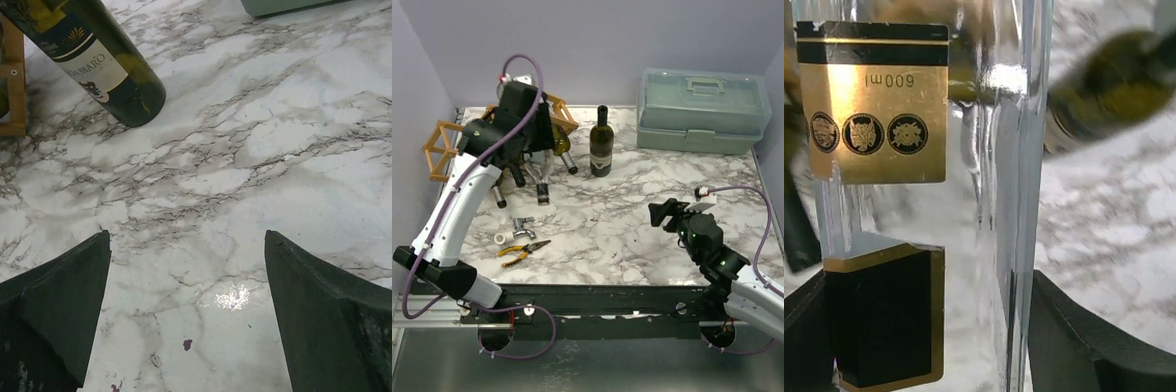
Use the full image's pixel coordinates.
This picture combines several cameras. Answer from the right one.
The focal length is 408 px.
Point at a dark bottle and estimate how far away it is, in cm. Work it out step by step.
Location: (1117, 77)
Endpoints: (1134, 30), (1175, 92)
Size in the image = √((1175 − 1134)² + (92 − 30)²) = 74 px
True size ≈ 5.3 cm
Distance from the camera = focal length × true size ÷ size in the image = 408 × 5.3 ÷ 74 = 29.2 cm
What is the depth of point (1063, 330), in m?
0.090
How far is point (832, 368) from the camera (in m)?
0.122
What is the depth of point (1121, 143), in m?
0.510
